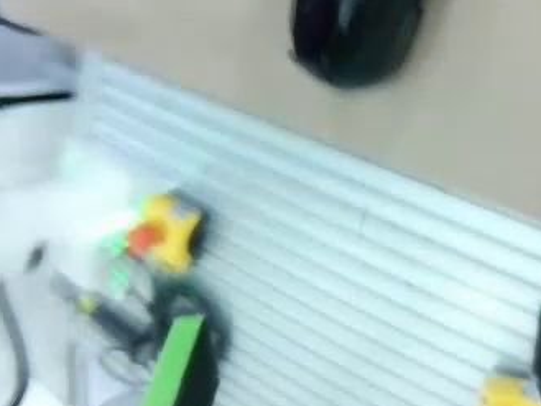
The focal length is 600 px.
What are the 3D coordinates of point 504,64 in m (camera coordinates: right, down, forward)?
(0.170, -0.101, 0.405)

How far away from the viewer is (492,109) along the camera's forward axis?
1.376 feet

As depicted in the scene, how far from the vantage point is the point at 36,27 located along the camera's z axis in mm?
732

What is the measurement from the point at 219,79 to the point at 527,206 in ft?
1.008

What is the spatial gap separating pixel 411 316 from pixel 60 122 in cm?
79.0

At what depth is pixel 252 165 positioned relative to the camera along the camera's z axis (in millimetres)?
747

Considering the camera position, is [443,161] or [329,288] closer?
[443,161]

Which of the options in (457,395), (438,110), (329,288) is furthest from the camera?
(329,288)

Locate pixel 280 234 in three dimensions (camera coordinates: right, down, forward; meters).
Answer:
(0.012, 0.039, 0.746)

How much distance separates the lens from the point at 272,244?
75.7 centimetres

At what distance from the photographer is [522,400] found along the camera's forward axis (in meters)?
0.540

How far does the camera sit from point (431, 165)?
1.506ft

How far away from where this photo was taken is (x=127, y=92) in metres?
0.859

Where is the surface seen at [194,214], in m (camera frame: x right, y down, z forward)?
(-0.100, 0.016, 0.787)

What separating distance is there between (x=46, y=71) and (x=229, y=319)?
181.4cm

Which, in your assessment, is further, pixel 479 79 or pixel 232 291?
pixel 232 291

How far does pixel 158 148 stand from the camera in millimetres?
841

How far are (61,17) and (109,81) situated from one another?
19.0 cm

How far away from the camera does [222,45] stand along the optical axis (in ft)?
1.815

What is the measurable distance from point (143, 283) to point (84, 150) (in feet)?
0.780

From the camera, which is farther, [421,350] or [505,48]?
[421,350]

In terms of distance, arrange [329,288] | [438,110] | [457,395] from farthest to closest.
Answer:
1. [329,288]
2. [457,395]
3. [438,110]

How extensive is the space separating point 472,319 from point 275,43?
1.173ft
